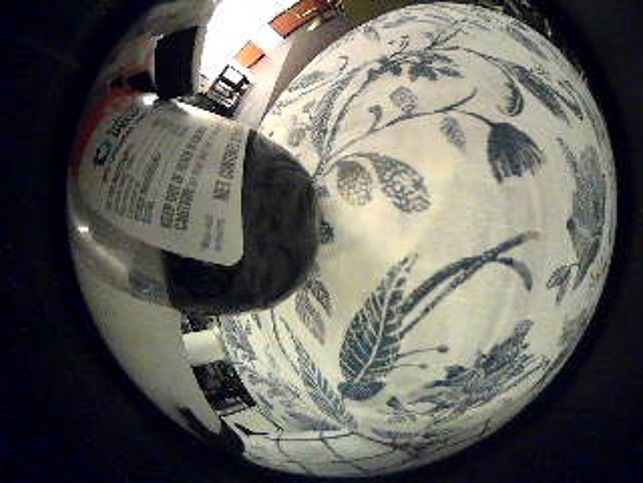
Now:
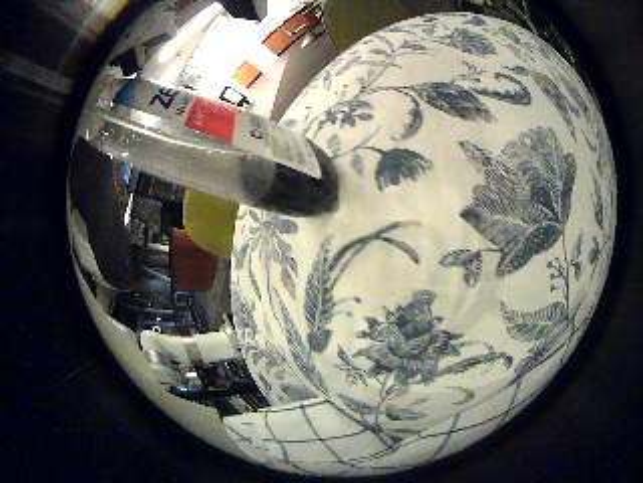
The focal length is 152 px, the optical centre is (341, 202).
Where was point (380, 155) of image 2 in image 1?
[488, 128]
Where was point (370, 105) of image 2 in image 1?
[453, 62]
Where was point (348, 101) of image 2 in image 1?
[416, 52]
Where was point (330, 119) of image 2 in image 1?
[389, 69]
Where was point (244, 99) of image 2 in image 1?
[244, 79]
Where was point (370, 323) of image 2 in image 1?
[452, 371]
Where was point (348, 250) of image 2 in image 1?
[442, 281]
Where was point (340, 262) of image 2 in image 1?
[425, 300]
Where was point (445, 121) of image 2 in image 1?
[540, 110]
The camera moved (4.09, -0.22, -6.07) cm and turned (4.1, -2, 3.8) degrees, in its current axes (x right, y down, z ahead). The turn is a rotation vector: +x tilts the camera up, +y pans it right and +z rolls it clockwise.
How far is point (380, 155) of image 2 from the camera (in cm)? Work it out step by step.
Same point in image 1: (488, 128)
Lens distortion: too large to triangulate
Estimated depth ≈ 10.9 cm
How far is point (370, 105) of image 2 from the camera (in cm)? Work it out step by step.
Same point in image 1: (453, 62)
Lens distortion: too large to triangulate
Estimated depth ≈ 12.2 cm
